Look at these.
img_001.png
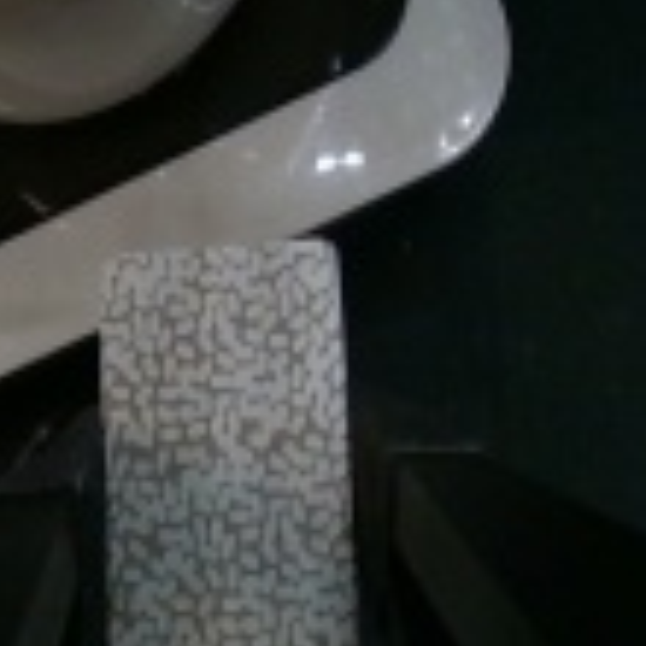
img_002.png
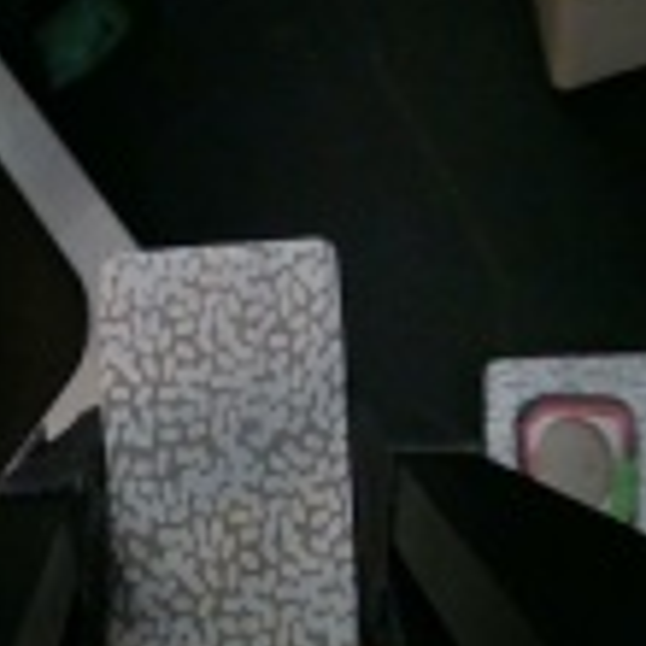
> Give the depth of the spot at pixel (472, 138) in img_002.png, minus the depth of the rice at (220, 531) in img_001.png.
4.9 inches
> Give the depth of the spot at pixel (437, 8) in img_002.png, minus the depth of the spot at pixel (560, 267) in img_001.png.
1.9 inches
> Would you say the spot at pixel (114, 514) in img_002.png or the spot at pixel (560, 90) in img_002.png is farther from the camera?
the spot at pixel (560, 90) in img_002.png
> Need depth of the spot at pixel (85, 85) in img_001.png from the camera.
7.1 inches
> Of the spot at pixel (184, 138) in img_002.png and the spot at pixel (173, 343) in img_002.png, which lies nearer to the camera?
the spot at pixel (173, 343) in img_002.png
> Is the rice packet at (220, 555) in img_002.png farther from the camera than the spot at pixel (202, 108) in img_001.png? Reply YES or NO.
NO
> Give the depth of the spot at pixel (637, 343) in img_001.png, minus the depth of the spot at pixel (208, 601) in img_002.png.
3.4 inches
